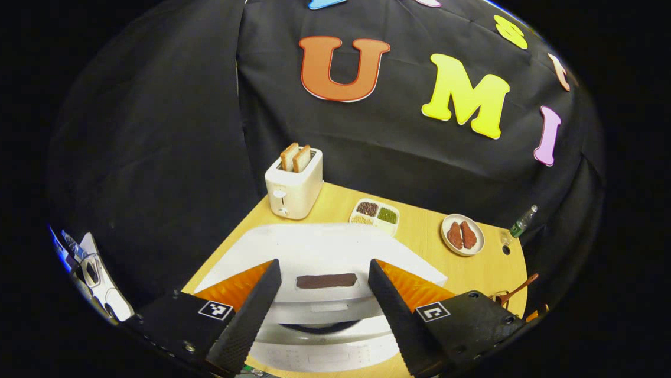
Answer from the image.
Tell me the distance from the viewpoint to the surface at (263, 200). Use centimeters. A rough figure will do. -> 58
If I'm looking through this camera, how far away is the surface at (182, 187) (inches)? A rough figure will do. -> 20
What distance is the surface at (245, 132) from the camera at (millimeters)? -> 666
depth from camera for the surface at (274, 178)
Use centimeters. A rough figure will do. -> 46
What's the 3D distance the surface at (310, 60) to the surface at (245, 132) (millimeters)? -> 405
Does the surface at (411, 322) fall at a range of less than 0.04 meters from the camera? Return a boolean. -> false
